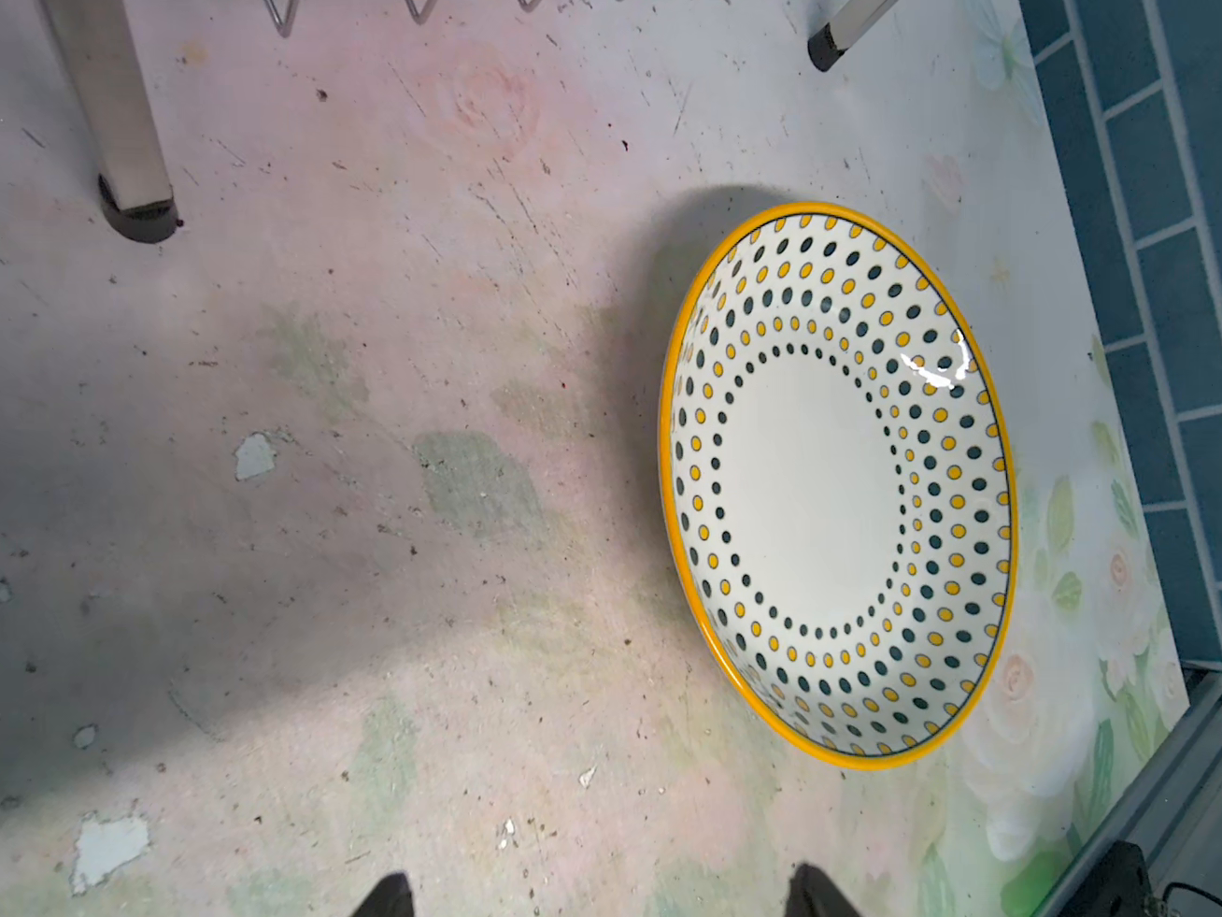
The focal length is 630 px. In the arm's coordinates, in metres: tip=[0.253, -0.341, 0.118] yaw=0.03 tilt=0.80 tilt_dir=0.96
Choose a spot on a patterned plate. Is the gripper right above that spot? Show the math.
Patterned plate: at (836, 479)
Going straight down, the gripper lands at: (413, 753)
Gap right in the picture ≈ 0.176 m
Gap up in the picture ≈ 0.092 m
Picture right, in the arm's axes = (cos(yaw), sin(yaw)) = (cos(0.03), sin(0.03)) = (1.000, 0.030)
Picture up, in the arm's axes = (-sin(yaw), cos(yaw)) = (-0.030, 1.000)
Move = gap right × picture right + gap up × picture up = 0.176 × (1.000, 0.030) + 0.092 × (-0.030, 1.000) = (0.173, 0.097) m
Target = tip + move = (0.253, -0.341) + (0.173, 0.097) = (0.426, -0.244) m
Distance to move = √(0.173² + 0.097²) = 0.198 m
Lined up (within 0.02 m)? 0.198 ≥ 0.02, so no
